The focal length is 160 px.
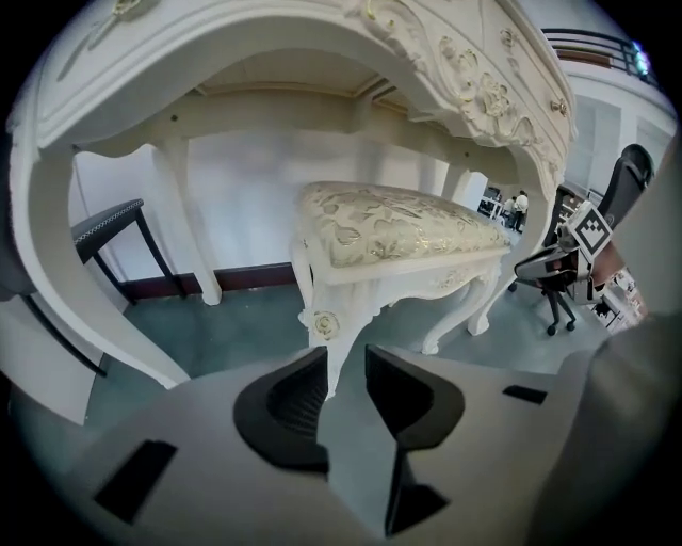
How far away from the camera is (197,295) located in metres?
0.515

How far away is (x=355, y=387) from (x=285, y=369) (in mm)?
406

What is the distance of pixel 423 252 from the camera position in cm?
14.5

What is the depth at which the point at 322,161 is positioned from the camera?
0.431m

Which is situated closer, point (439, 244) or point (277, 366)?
point (277, 366)

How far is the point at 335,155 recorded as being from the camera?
0.430 metres

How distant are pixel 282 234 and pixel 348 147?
0.353m

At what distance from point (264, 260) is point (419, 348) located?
0.627 meters

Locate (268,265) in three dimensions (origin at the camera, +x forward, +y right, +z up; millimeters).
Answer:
(576, -282, 12)

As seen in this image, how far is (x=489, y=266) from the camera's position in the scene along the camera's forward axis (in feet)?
0.748

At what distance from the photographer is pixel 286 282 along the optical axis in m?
0.635

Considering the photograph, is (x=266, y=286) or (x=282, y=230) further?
(x=266, y=286)

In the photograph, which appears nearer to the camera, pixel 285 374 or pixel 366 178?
pixel 285 374

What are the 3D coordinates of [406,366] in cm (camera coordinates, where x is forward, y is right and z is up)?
(7.3, 3.3, -5.1)

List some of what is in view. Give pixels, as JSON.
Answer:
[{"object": "gold-patterned seat", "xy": [401, 230]}, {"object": "dark chair", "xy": [116, 230]}]

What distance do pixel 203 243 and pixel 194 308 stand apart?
0.253m

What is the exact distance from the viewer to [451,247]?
0.158 metres

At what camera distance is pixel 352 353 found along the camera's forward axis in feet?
1.481
